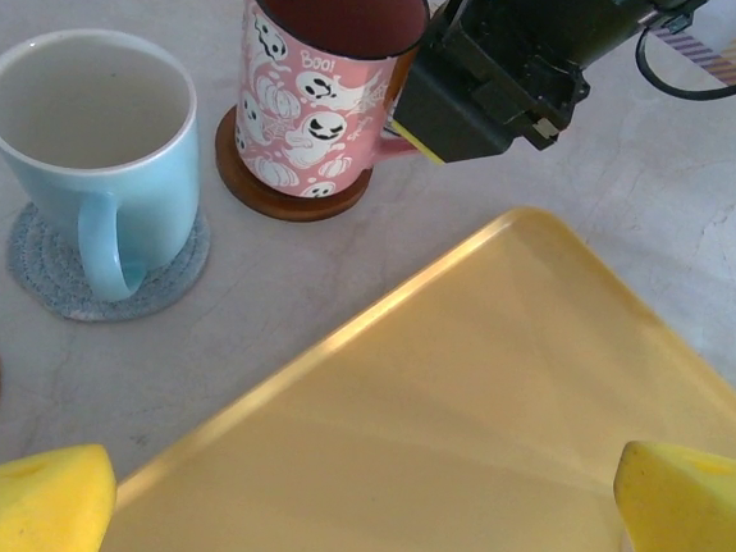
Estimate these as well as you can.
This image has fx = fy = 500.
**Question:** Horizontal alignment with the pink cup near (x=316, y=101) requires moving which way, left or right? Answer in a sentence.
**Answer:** To center on the pink cup near (x=316, y=101), the arm must translate left.

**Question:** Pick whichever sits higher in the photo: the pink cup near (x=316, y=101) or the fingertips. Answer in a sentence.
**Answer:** In the photo, the pink cup near (x=316, y=101) appears higher than the fingertips.

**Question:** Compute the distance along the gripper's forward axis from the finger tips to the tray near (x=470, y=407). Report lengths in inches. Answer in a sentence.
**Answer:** The tray near (x=470, y=407) lies ahead of the gripper tips, along the gripper axis, by 6 in.

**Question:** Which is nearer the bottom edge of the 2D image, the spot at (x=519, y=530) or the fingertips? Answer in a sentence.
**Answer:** The spot at (x=519, y=530) is closer to the bottom edge than the fingertips.

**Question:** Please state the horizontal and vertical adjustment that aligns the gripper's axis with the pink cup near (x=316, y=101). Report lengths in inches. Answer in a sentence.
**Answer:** Aligning the claw with the pink cup near (x=316, y=101) in the gripper's own frame takes 1 in left and 2 in up.

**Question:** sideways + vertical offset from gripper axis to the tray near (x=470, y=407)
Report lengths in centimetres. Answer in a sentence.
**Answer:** To center the tray near (x=470, y=407) on the tool axis, the gripper moves 6 cm right and 12 cm down.

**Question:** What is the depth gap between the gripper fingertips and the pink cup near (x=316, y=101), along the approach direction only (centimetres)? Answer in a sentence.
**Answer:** In the pointing direction, the distance still to close between the jaws and the pink cup near (x=316, y=101) is 19 cm.

